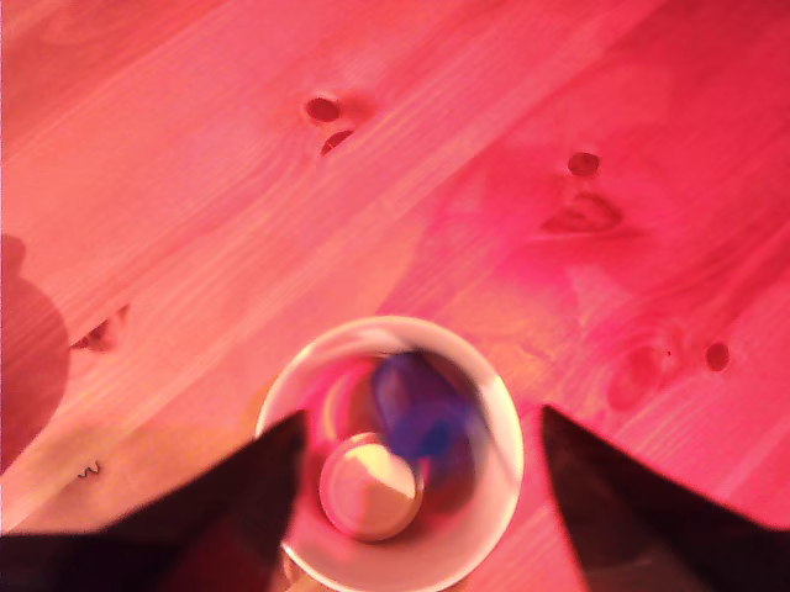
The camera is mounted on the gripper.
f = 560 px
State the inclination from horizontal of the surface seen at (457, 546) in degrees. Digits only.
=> 70
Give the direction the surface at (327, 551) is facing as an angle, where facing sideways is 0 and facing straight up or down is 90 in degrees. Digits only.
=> 13
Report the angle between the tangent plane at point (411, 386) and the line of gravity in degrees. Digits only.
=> 76
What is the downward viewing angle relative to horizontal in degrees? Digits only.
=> 79
